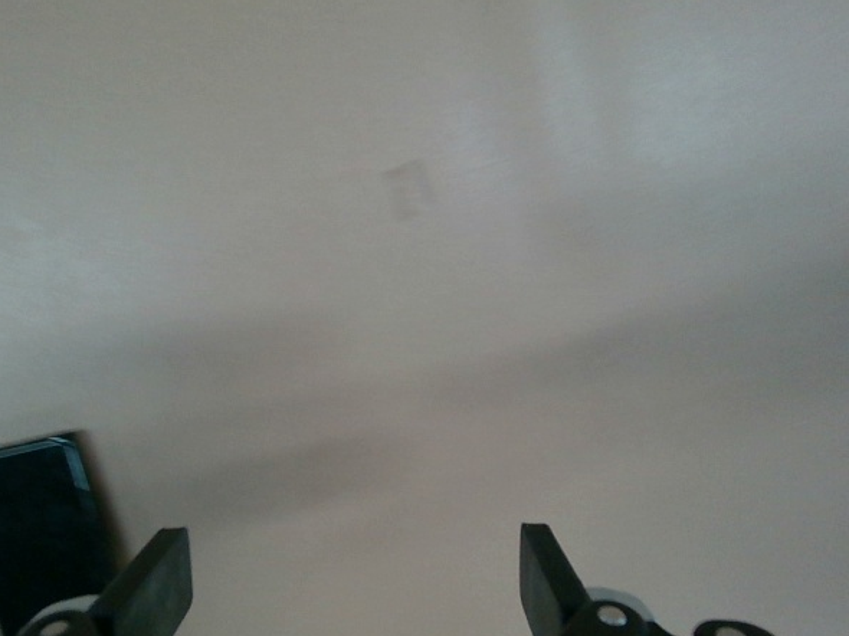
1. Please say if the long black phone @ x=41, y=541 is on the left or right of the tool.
left
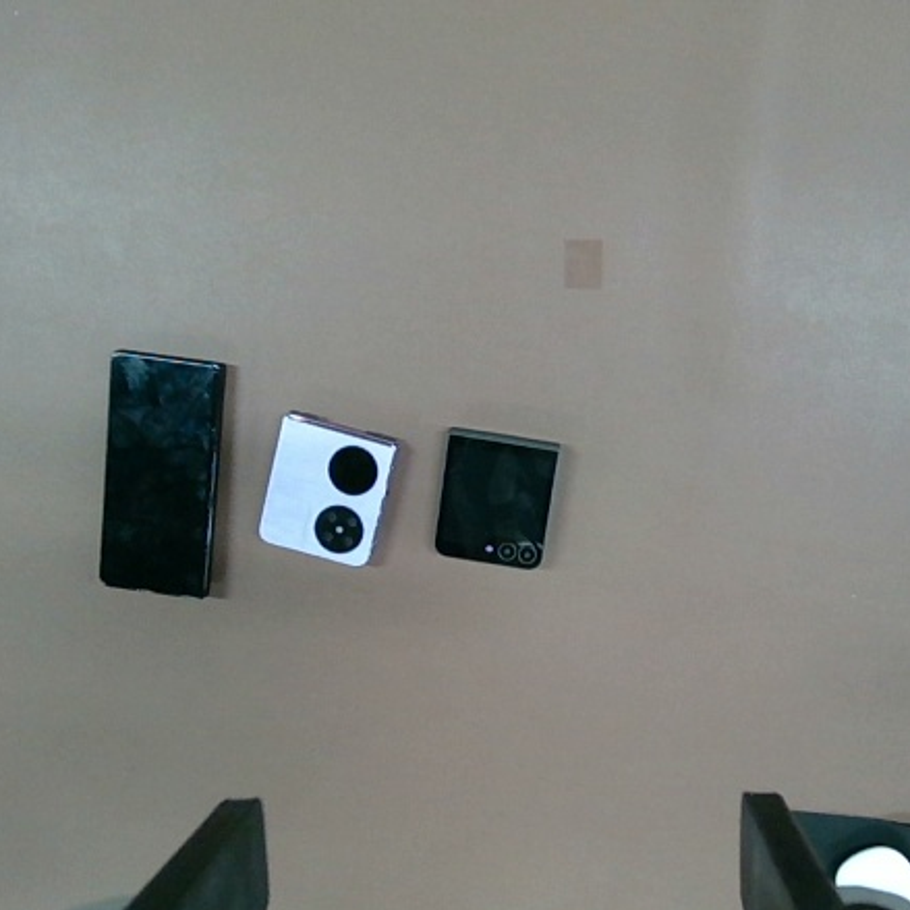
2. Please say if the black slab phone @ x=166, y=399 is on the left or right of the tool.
left
